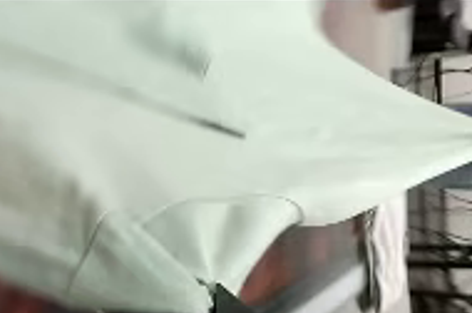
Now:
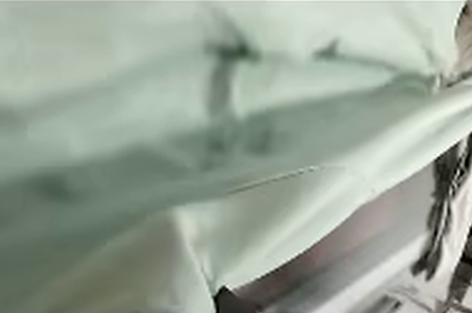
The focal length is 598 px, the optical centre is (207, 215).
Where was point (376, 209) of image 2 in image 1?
[292, 244]
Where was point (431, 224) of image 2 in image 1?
[360, 256]
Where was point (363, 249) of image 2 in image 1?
[293, 281]
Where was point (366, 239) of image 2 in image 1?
[292, 272]
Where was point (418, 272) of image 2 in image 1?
[365, 305]
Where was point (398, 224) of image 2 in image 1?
[322, 258]
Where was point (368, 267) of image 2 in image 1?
[304, 298]
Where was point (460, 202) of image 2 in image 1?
[379, 233]
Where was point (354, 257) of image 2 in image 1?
[284, 288]
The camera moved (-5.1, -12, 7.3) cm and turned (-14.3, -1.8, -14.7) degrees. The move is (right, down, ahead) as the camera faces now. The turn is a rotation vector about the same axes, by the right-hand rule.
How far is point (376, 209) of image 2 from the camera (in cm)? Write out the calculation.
Match in image 1: (292, 244)
Lens distortion: small
Corrected for the turn = (292, 244) rotated by (14.3, 1.8, 14.7) degrees = (322, 118)
Disparity in y = 118 - 209 = -91 px
Pixels from centre = 118 - 215 = -97 px
Depth = (focal length * move down - pixels from centre * move ahead) / disparity = (598 * (-12) - (-97) * 7.3) / (-91) = (-7176 - (-708.1)) / (-91) = -6467.9 / (-91) = 71.1 cm
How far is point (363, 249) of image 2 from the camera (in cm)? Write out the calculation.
Match in image 1: (293, 281)
Lens distortion: small
Corrected for the turn = (293, 281) rotated by (14.3, 1.8, 14.7) degrees = (312, 155)
Disparity in y = 155 - 249 = -94 px
Pixels from centre = 155 - 215 = -60 px
Depth = (focal length * move down - pixels from centre * move ahead) / disparity = (598 * (-12) - (-60) * 7.3) / (-94) = (-7176 - (-438)) / (-94) = -6738 / (-94) = 71.7 cm
